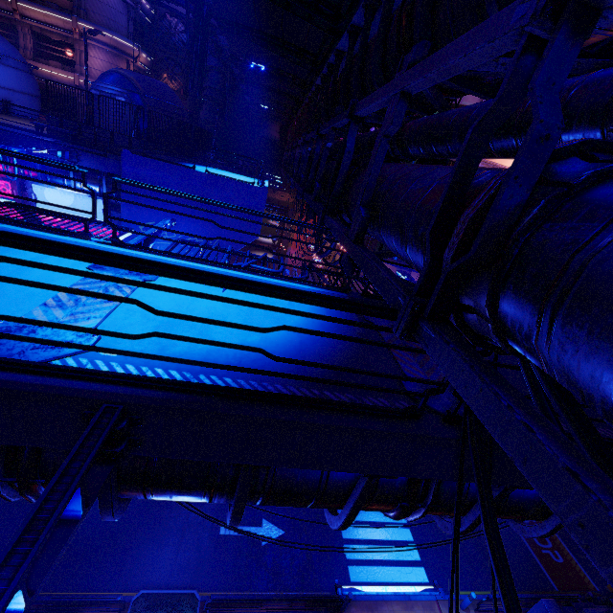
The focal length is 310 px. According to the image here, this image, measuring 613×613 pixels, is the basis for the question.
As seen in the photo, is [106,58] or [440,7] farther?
[106,58]

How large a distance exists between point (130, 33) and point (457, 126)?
1756 inches

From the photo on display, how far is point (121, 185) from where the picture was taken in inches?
619

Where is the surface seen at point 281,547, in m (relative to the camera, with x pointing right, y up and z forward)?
(-1.13, -10.73, 13.66)

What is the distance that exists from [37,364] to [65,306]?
4.91 ft

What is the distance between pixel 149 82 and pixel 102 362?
27543 millimetres

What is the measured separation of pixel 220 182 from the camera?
1612 centimetres

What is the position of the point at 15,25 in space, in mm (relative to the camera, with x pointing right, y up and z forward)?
(-28409, 27473, 29953)

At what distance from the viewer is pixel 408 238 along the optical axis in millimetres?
3580

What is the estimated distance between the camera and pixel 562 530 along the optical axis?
1819 cm

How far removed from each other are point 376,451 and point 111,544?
1467cm

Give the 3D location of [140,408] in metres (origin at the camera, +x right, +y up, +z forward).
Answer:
(-1.50, -0.92, 2.77)

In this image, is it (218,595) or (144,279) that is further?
(218,595)

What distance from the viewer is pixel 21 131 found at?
17062mm

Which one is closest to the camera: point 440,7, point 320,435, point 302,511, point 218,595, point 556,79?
point 556,79

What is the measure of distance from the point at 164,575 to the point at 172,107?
28750 mm

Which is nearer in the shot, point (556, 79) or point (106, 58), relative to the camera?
point (556, 79)

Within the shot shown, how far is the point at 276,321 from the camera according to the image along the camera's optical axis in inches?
202

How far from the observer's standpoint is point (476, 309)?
7.93 ft

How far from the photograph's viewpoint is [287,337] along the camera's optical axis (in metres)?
4.75

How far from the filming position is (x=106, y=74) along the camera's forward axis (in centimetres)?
2228

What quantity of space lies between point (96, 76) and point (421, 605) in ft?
163

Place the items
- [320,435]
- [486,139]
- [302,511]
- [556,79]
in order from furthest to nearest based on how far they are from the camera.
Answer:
[302,511], [320,435], [486,139], [556,79]
